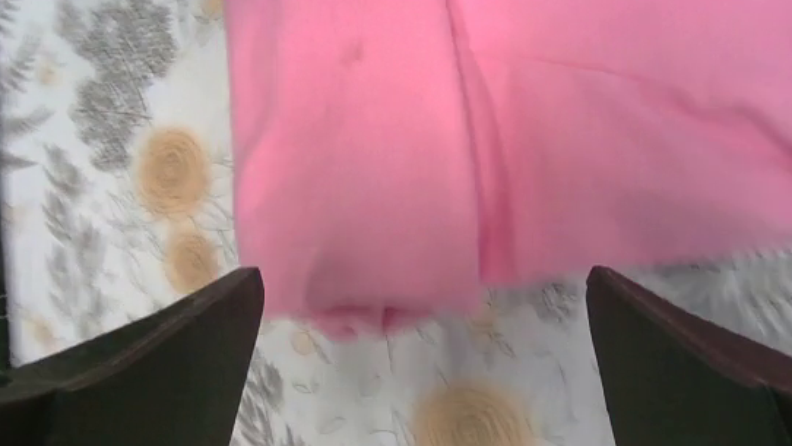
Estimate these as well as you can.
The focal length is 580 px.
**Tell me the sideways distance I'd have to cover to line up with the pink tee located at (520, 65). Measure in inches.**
Right: 1.3 inches.

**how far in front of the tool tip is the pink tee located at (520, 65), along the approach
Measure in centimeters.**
8.3 centimeters.

